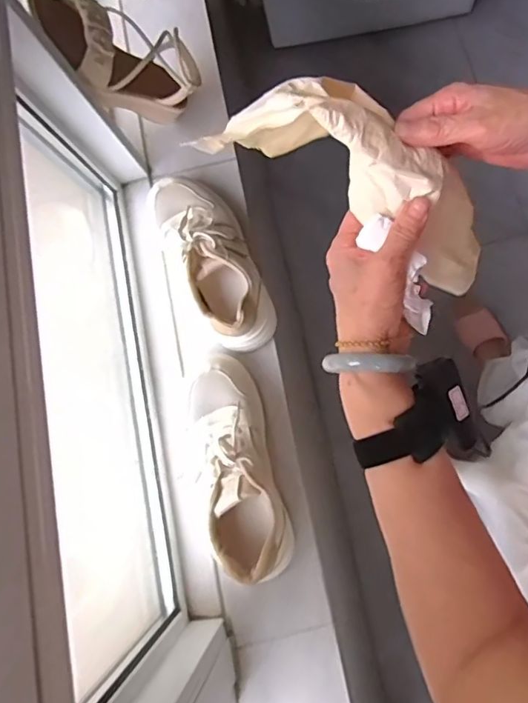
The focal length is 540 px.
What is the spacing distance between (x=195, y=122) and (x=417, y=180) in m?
0.500

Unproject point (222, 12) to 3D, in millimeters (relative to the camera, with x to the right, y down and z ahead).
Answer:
(-119, -931, 1380)

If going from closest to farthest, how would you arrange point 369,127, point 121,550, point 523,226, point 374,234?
point 369,127 < point 374,234 < point 121,550 < point 523,226

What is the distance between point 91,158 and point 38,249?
0.133m

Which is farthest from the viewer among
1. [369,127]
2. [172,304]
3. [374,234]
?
[172,304]

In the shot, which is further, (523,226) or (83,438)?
(523,226)

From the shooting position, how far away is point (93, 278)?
0.747 meters

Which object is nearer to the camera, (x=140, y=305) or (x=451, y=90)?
(x=451, y=90)

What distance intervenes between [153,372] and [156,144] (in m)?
0.332

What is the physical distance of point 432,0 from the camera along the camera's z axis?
134.1 cm

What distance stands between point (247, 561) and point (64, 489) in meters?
0.221

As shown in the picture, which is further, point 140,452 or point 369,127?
point 140,452

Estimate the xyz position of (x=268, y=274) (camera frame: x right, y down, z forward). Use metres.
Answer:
(0.014, -0.193, 1.325)

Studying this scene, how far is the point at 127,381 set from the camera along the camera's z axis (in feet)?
2.419

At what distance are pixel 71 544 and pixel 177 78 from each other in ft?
1.832

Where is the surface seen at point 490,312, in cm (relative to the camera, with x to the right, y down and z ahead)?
(57.6, -9.7, 131.7)

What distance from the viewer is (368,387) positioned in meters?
0.392

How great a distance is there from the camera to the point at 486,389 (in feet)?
3.989

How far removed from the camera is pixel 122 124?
0.770 metres

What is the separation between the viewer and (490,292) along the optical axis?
1.334 m

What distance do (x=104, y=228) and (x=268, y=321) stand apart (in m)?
0.264

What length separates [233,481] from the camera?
0.628m

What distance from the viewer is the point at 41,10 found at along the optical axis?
1.861ft
